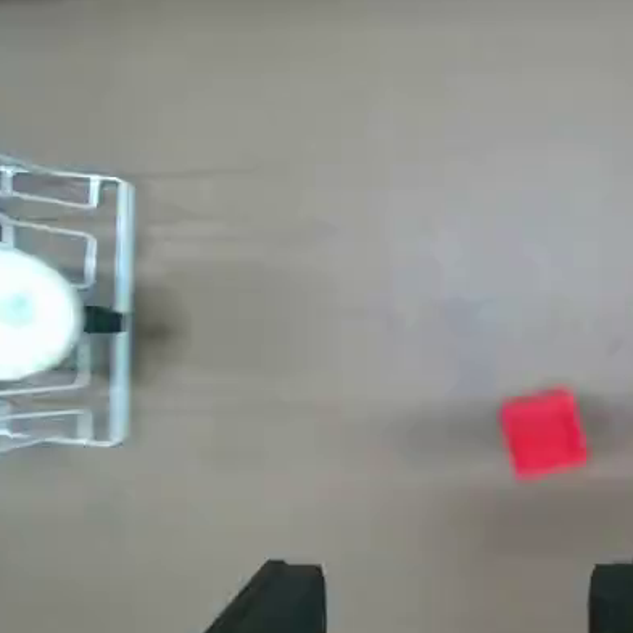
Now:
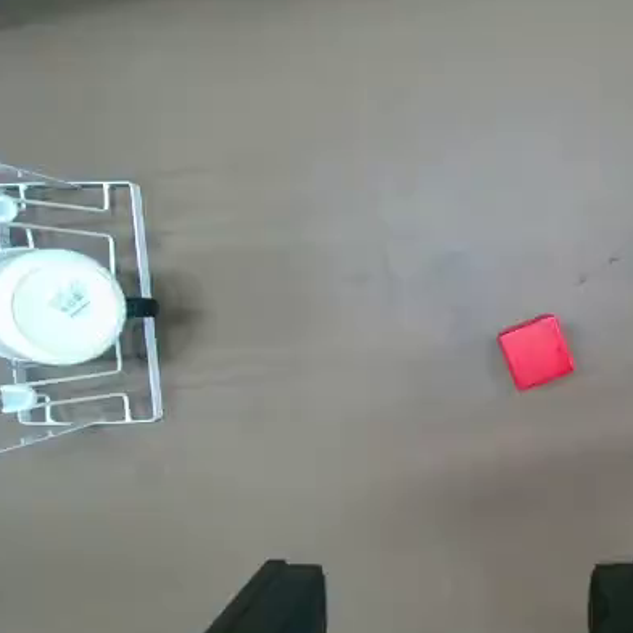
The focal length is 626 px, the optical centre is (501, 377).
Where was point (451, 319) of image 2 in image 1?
[456, 373]
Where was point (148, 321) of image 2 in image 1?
[122, 336]
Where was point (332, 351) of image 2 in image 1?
[317, 393]
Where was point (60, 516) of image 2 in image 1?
[0, 536]
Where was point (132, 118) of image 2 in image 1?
[133, 110]
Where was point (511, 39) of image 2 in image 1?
[562, 61]
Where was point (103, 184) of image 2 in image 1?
[92, 178]
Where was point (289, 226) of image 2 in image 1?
[286, 246]
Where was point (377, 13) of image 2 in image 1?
[414, 19]
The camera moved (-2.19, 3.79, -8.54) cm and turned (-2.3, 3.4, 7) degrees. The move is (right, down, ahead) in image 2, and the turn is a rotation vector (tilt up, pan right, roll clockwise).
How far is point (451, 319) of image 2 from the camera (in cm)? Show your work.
Match in image 1: (456, 373)
Lens distortion: small
Corrected for the turn = (456, 373) rotated by (2.3, -3.4, -7) degrees = (417, 356)
Parallax in y = 356 − 319 = 37 px
Pixels from centre = 356 − 377 = -21 px
Depth = (focal length × move down − pixels from centre × move ahead) ÷ parallax = (626 × 3.79 − (-21) × (-8.54)) ÷ 37 = (2372.54 − 179.34) ÷ 37 = 2193.2 ÷ 37 = 59.3 cm
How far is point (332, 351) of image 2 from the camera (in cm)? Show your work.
Match in image 1: (317, 393)
Lens distortion: small
Corrected for the turn = (317, 393) rotated by (2.3, -3.4, -7) degrees = (278, 393)
Parallax in x = 278 − 332 = -54 px
Pixels from centre = 278 − 501 = -223 px
Depth = (focal length × move right − pixels from centre × move ahead) ÷ parallax = (626 × (-2.19) − (-223) × (-8.54)) ÷ (-54) = (-1370.94 − 1904.42) ÷ (-54) = -3275.36 ÷ (-54) = 60.7 cm
